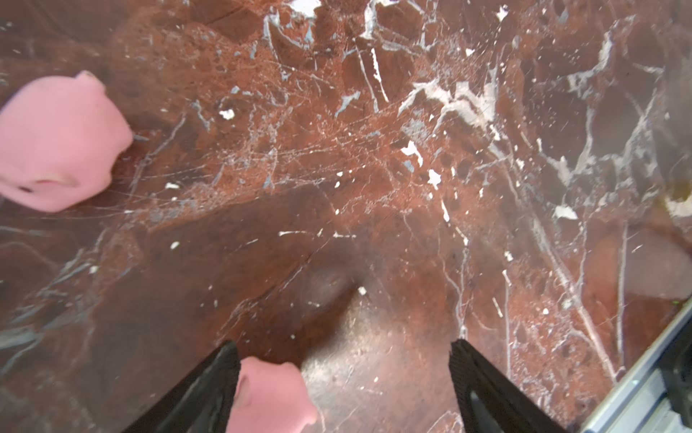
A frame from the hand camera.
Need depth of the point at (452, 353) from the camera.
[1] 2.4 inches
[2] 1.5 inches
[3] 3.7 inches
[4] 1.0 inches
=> [3]
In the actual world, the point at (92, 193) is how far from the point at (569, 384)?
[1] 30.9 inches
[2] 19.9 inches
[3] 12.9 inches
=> [3]
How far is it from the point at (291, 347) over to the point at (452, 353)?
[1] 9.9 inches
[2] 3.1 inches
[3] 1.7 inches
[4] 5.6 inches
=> [2]
